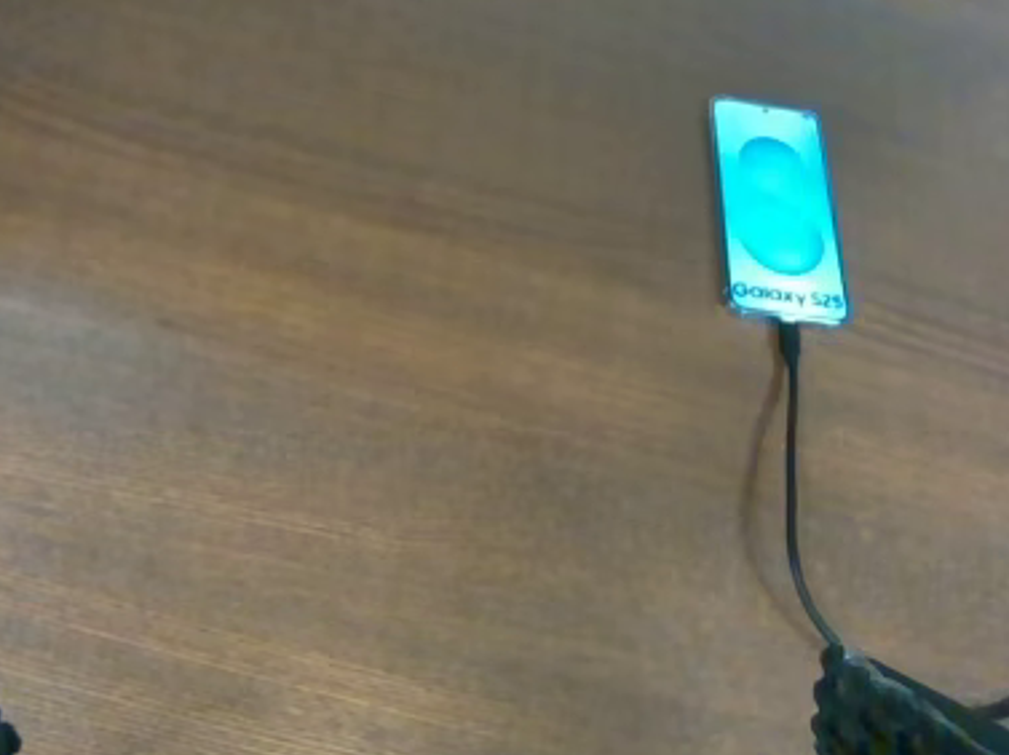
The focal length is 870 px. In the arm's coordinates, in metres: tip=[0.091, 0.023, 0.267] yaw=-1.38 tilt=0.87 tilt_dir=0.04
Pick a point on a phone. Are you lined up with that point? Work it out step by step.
Phone: pixel (785, 287)
Going straight down, the gripper lands at: (288, 750)
Offset right in the picture ≈ 0.252 m
Offset up in the picture ≈ 0.239 m
Picture right, in the arm's axes = (cos(yaw), sin(yaw)) = (cos(-1.38), sin(-1.38)) = (0.190, -0.982)
Picture up, in the arm's axes = (-sin(yaw), cos(yaw)) = (0.982, 0.190)
Move = offset right · picture right + offset up · picture up = 0.252 · (0.190, -0.982) + 0.239 · (0.982, 0.190) = (0.283, -0.202) m
New position = tip + move = (0.091, 0.023) + (0.283, -0.202) = (0.374, -0.179) m
Length of the move = √(0.283² + (-0.202)²) = 0.348 m
Lined up (within 0.02 m)? 0.348 ≥ 0.02, so no
